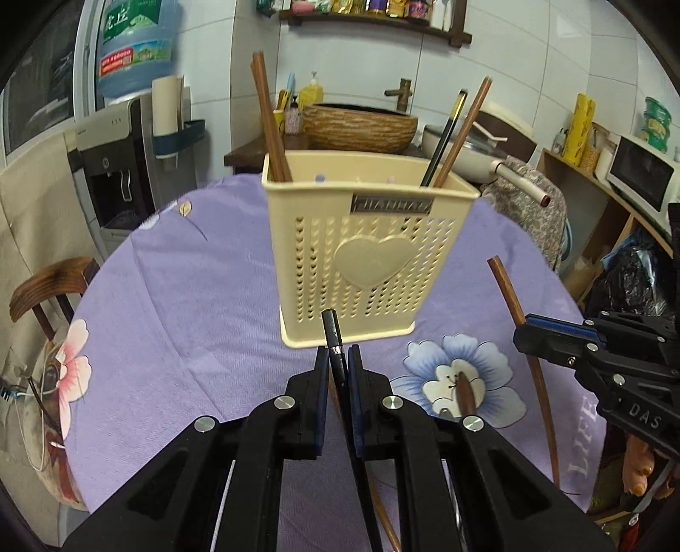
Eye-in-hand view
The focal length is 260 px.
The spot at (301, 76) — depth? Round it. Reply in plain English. The scene depth at the spot at (301, 76) is 33 inches.
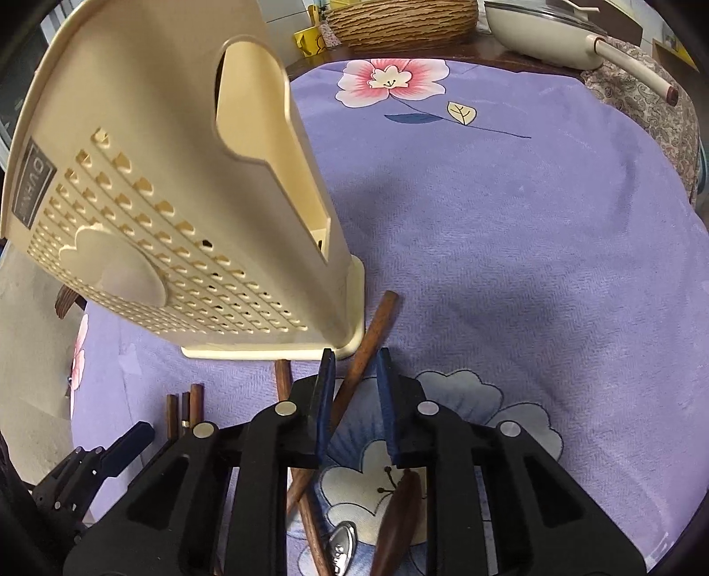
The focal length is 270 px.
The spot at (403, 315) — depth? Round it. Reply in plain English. The scene depth at the spot at (403, 315) is 5 inches.
